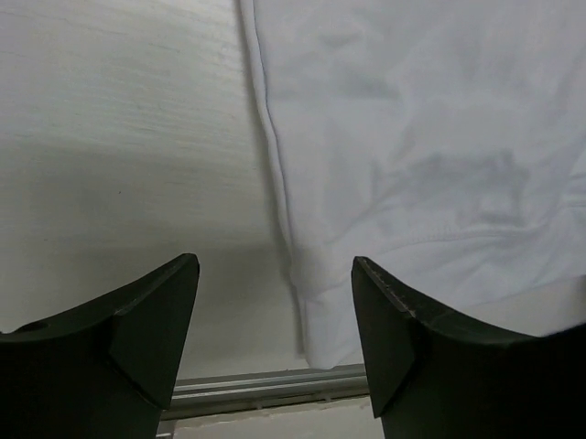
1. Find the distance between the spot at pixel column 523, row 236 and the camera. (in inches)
10.4 inches
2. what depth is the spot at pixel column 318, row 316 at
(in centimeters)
22.7 centimeters
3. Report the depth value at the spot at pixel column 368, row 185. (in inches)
8.0 inches
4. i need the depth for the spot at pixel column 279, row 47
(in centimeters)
16.0 centimeters
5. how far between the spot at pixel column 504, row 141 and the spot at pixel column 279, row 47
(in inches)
6.1 inches
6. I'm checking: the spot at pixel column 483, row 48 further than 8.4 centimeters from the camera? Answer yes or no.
Yes
